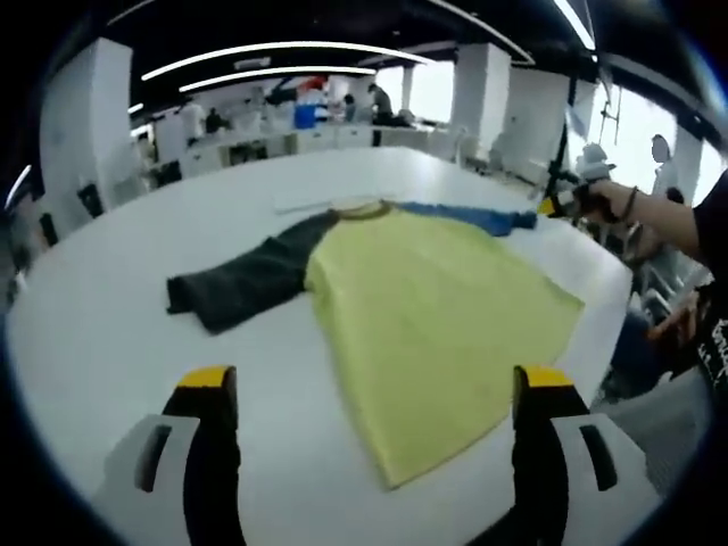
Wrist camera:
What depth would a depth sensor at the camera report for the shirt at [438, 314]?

26.0 centimeters

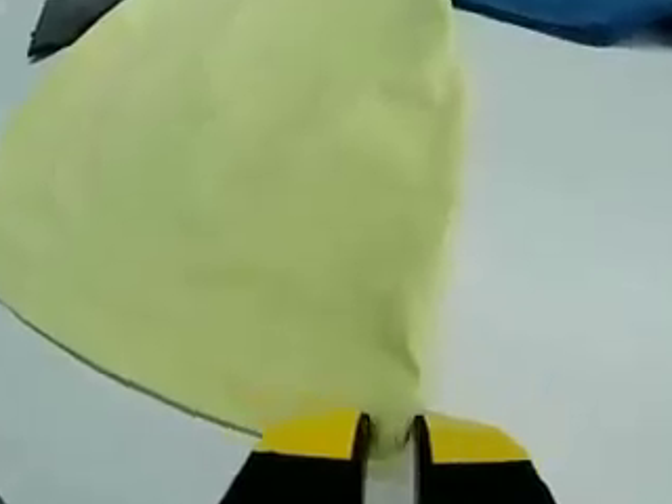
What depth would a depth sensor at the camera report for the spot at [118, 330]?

16.3 centimeters

